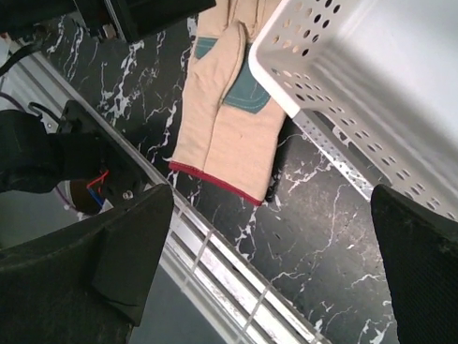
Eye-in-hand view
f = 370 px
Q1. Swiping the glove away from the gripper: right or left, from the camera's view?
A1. left

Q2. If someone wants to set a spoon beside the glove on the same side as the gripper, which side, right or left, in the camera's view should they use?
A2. right

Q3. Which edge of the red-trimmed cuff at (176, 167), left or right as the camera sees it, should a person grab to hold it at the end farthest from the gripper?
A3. left

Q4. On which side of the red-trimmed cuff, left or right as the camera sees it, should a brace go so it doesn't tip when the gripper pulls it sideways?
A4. right

